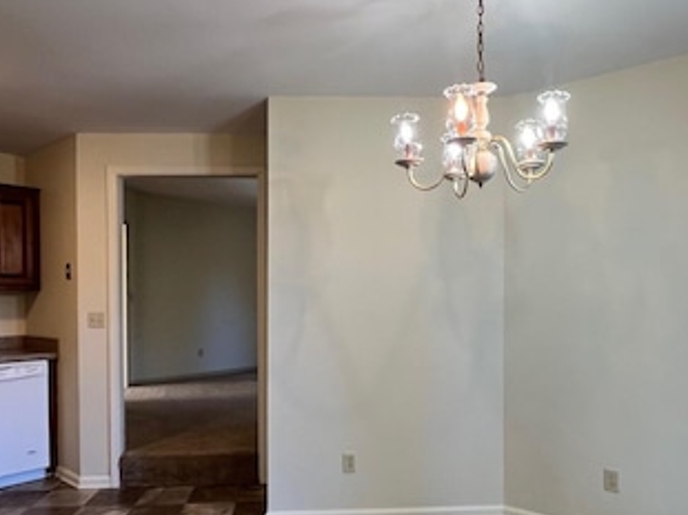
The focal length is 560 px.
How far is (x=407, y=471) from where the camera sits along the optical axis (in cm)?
333

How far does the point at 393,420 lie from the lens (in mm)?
3354

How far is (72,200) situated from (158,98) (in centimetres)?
132

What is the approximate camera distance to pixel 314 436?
333 cm

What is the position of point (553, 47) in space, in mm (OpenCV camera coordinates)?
(1015, -989, 2829)

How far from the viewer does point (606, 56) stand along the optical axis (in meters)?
2.95

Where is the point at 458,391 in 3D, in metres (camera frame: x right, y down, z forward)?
(0.70, 0.85, 3.37)

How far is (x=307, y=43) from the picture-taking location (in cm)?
275

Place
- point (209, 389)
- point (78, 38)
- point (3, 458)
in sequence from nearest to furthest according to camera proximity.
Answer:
point (78, 38)
point (3, 458)
point (209, 389)

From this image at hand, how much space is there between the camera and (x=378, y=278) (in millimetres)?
3403

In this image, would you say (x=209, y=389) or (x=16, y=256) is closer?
(x=16, y=256)

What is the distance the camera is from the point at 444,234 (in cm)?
343

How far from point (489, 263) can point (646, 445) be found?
132 centimetres

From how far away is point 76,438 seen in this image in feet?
13.3

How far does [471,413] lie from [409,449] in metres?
0.44

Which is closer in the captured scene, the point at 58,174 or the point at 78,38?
the point at 78,38

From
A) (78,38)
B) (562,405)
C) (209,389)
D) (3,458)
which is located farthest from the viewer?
(209,389)

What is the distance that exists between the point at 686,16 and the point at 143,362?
6.75 m

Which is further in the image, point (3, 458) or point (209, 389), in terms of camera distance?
point (209, 389)

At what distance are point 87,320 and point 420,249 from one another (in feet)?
8.34

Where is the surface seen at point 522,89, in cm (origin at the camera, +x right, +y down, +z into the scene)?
(105, -95, 340)

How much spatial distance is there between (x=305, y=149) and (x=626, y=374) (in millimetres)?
2224

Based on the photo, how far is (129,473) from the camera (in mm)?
4033
